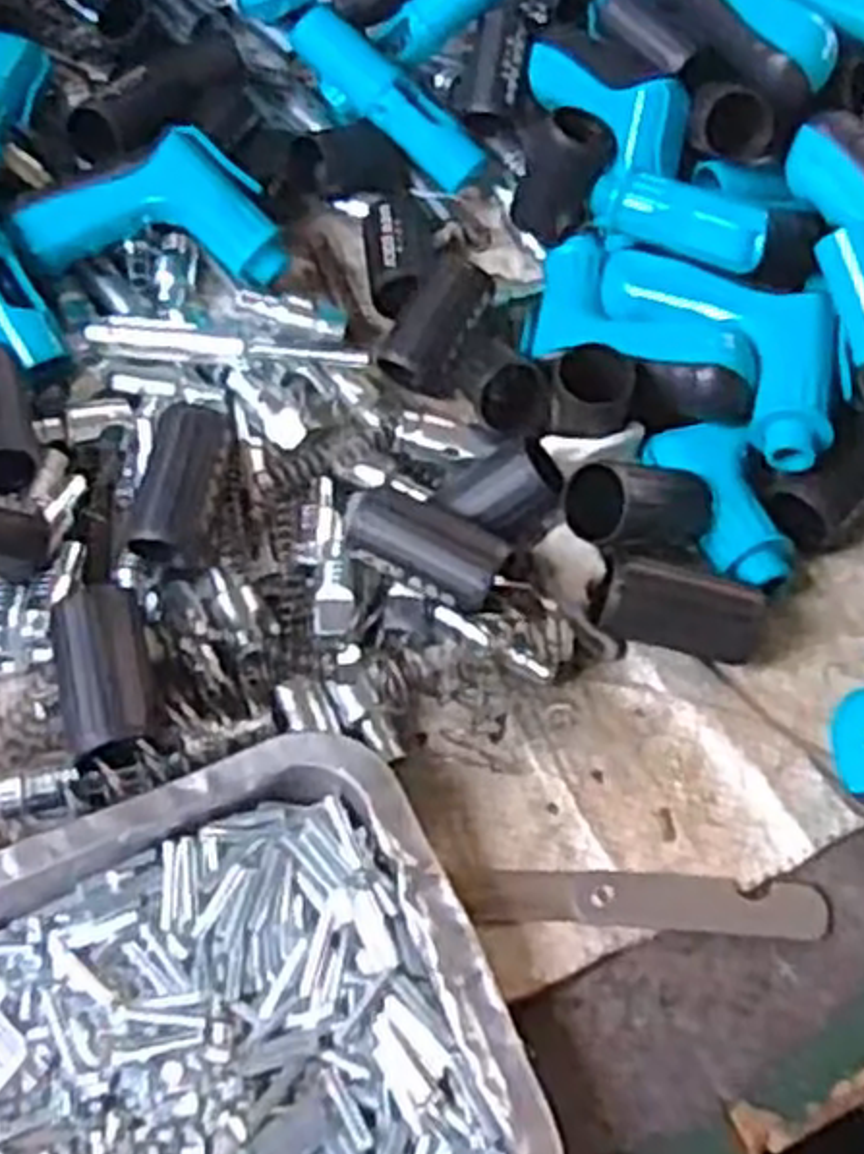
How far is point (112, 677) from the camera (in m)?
0.458
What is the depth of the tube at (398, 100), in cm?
67.8
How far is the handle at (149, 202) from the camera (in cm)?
62.6
